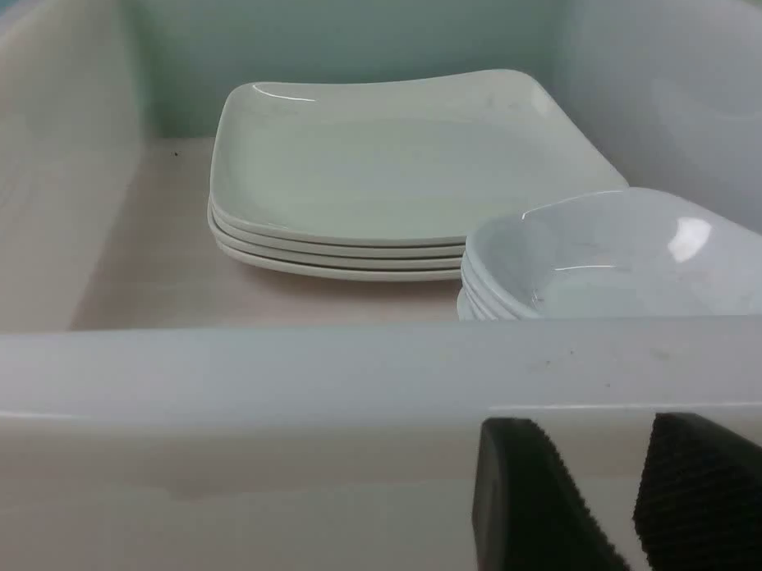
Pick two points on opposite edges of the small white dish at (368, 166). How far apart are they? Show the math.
Actual span ≈ 24.3 cm
Edges: (211, 172), (596, 150)
Apparent span = √((596 - 211)² + (172 - 150)²) = 386 px
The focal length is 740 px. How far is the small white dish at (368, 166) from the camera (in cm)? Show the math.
Depth = focal length · actual span / apparent span = 740 · 24.3 / 386 = 46.6 cm
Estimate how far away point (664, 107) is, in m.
0.432
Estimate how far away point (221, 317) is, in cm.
40.3
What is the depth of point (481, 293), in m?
0.289
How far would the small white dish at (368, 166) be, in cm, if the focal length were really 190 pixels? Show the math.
Depth = focal length · actual span / apparent span = 190 · 24.3 / 386 = 12.0 cm
